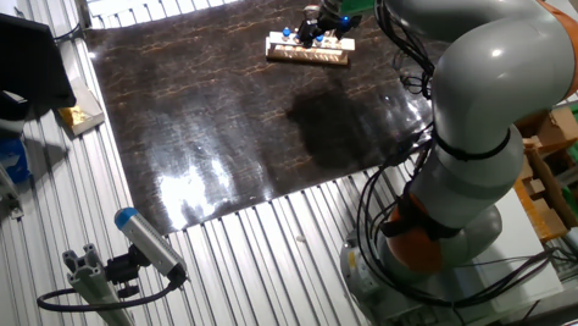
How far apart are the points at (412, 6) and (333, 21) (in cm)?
36.7
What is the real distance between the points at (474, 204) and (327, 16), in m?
0.517
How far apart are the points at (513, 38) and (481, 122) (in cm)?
11.6
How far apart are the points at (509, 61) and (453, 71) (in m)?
0.067
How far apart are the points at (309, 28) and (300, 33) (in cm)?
4.2
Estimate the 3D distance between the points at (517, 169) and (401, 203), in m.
0.206
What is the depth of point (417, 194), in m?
0.935
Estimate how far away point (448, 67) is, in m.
0.734
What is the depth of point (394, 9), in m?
0.892
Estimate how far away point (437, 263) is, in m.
0.948
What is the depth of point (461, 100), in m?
0.722
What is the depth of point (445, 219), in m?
0.899
